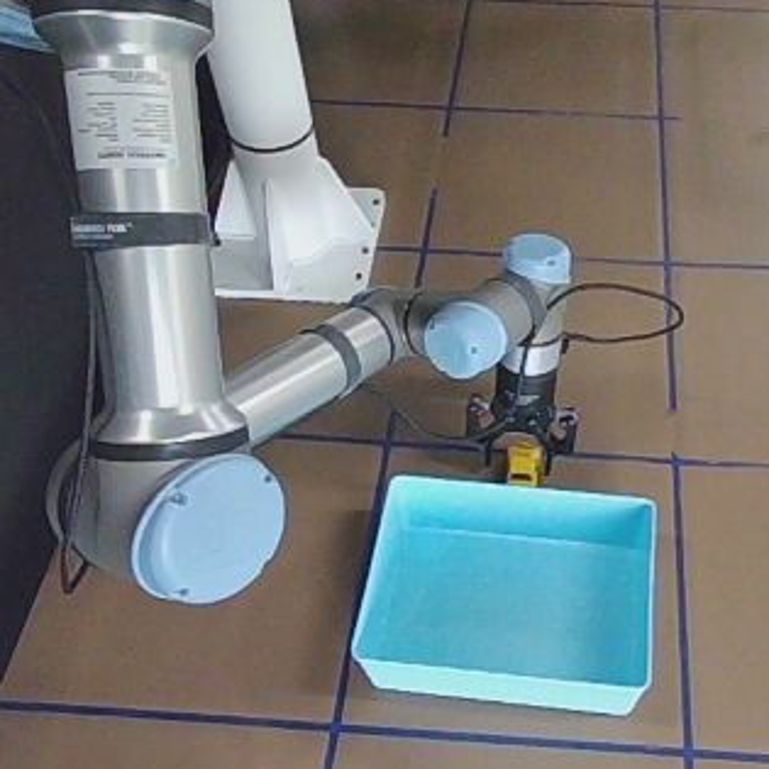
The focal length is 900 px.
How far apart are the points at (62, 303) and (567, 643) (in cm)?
67.6
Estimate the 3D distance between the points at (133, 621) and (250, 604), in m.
0.14
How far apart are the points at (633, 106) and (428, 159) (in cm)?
41.4
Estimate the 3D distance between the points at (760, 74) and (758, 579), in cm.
114.7
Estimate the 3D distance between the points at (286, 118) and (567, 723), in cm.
89.2
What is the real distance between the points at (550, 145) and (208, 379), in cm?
116.1
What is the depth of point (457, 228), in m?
1.51
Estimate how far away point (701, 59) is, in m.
1.81
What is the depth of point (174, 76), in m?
0.61
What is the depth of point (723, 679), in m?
1.06
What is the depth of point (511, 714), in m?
1.03
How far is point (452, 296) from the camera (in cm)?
95.7
